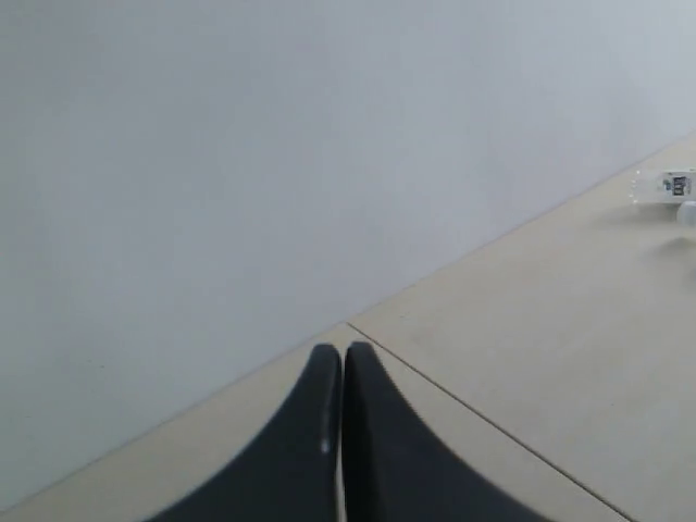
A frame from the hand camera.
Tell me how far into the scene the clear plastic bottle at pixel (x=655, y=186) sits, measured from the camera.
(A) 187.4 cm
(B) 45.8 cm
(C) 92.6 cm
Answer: C
